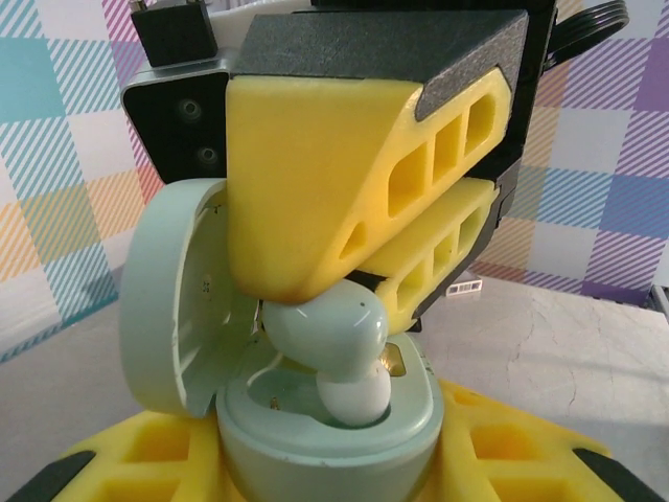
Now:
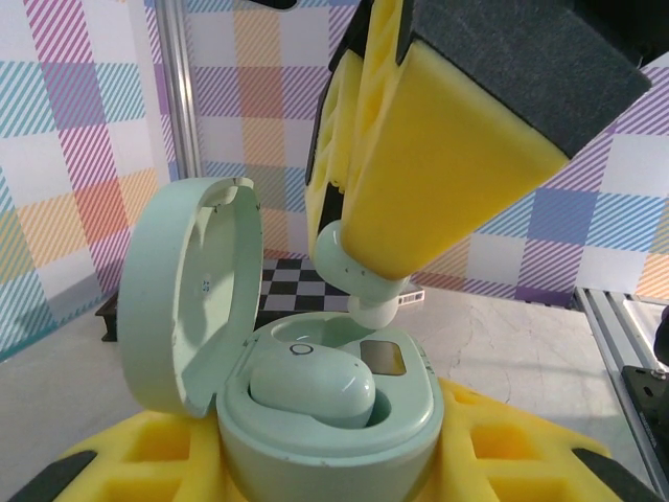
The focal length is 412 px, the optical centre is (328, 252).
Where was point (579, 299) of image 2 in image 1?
[657, 298]
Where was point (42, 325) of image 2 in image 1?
[105, 294]
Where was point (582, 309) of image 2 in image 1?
[660, 308]
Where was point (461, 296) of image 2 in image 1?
[521, 288]
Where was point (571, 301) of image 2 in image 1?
[646, 300]
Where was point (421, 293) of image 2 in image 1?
[478, 282]
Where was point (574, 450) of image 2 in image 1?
on the gripper
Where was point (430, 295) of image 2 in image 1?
[487, 285]
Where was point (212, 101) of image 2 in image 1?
hidden
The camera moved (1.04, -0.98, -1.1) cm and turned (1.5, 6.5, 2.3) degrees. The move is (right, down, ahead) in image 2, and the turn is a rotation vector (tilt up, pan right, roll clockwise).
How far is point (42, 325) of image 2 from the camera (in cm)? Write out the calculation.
Same point in image 1: (105, 294)
Lens distortion: small
With the camera's turn undone = (105, 294) rotated by (-1.5, -6.5, -2.3) degrees = (42, 319)
Parallax in y = 319 − 325 = -6 px, too small to triangulate
Estimated depth ≈ 58.6 cm
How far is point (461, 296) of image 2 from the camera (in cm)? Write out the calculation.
Same point in image 1: (521, 288)
Lens distortion: small
With the camera's turn undone = (521, 288) rotated by (-1.5, -6.5, -2.3) degrees = (468, 291)
Parallax in x = 468 − 461 = 7 px, too small to triangulate
Estimated depth ≈ 65.9 cm
